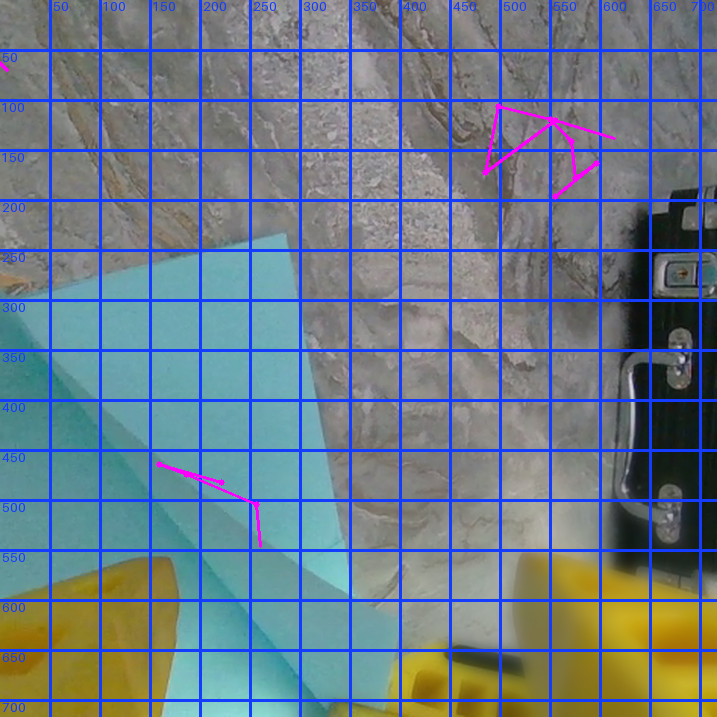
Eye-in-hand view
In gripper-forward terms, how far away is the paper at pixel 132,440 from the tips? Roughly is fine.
about 5 centimeters
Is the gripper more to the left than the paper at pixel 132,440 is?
no
